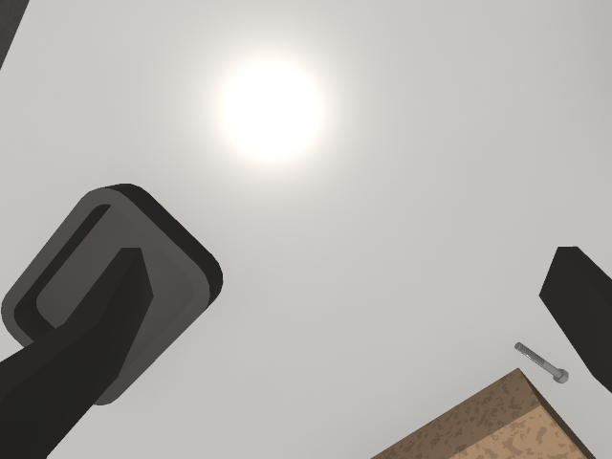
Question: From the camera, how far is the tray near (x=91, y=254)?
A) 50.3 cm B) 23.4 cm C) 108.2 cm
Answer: B)

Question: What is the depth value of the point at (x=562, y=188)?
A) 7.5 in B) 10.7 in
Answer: A)

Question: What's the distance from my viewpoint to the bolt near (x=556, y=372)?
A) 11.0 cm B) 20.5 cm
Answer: B)

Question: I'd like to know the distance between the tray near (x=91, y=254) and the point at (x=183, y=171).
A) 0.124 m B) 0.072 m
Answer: B)

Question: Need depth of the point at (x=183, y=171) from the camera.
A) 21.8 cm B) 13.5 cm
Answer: A)

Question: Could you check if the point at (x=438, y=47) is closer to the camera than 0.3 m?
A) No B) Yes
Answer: B)

